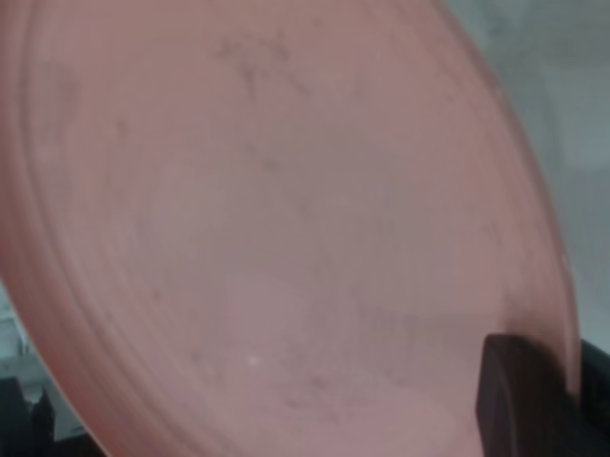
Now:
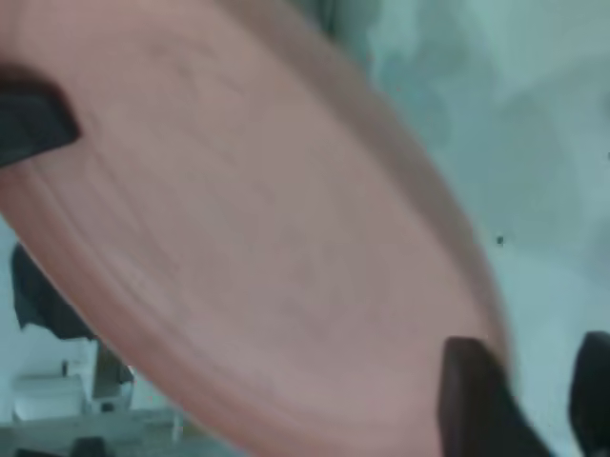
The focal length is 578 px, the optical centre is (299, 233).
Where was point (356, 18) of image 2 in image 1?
out of view
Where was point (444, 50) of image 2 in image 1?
out of view
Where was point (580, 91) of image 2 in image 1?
out of view
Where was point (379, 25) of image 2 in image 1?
out of view
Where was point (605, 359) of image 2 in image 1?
on the gripper
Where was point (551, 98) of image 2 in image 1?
out of view
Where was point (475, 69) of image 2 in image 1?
out of view
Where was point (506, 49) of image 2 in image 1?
out of view
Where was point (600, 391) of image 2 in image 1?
on the gripper
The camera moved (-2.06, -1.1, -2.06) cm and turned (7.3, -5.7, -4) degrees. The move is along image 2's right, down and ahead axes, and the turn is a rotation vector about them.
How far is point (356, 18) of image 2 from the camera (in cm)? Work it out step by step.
In image 1: out of view, so can't triangulate
Depth by eye ≈ 35.2 cm
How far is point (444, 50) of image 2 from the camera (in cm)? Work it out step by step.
In image 1: out of view, so can't triangulate
Depth by eye ≈ 28.9 cm
